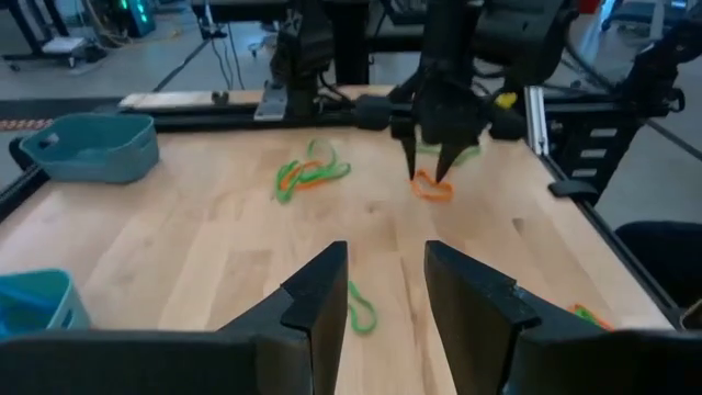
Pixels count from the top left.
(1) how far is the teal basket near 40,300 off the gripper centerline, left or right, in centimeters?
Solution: Left: 28.5 centimeters.
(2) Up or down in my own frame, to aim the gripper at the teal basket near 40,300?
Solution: Down.
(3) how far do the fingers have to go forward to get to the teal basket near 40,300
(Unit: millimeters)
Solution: 161 millimeters.
